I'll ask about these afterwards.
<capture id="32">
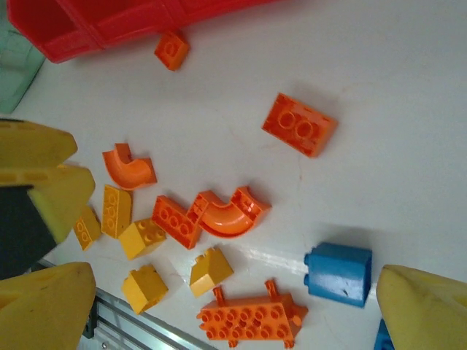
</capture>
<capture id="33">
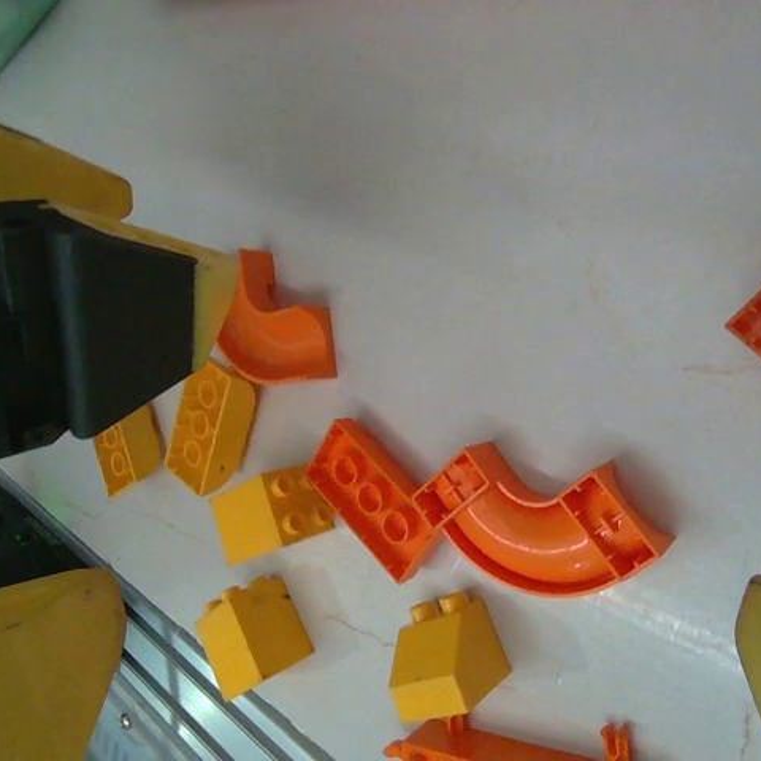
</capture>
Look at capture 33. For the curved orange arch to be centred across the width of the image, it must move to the left.
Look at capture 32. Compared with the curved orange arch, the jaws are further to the right in the image.
